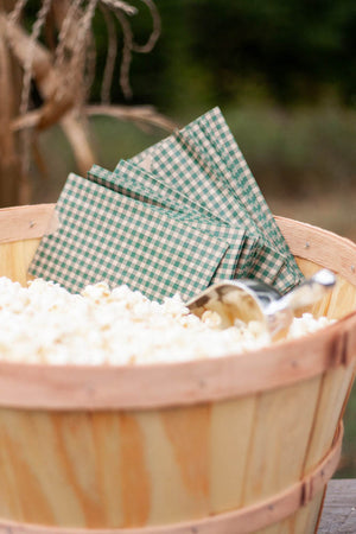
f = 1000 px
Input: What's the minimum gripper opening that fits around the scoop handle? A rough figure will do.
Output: 2 centimetres
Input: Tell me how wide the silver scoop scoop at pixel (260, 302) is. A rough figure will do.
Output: 7 centimetres
